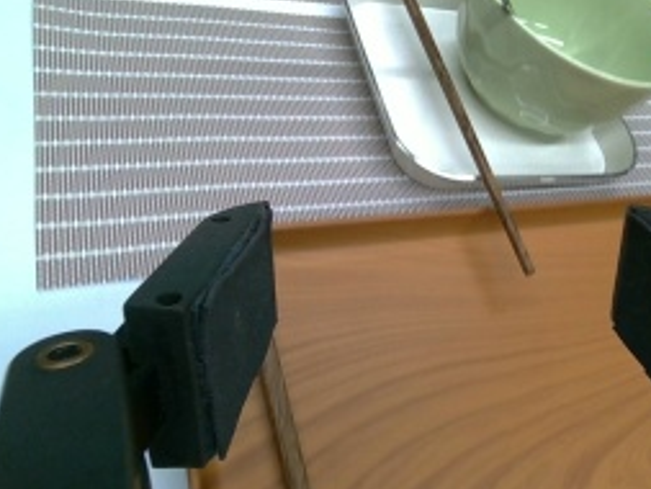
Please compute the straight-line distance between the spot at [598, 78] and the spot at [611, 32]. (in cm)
My estimate is 10.0 cm.
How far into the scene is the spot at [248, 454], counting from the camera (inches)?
Around 7.1 in.
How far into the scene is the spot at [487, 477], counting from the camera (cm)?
That's 19.0 cm.
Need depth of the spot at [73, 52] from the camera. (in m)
0.253 m, roughly.
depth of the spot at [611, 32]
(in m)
The camera is 0.302 m from the spot at [611, 32].
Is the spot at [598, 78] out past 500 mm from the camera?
No.
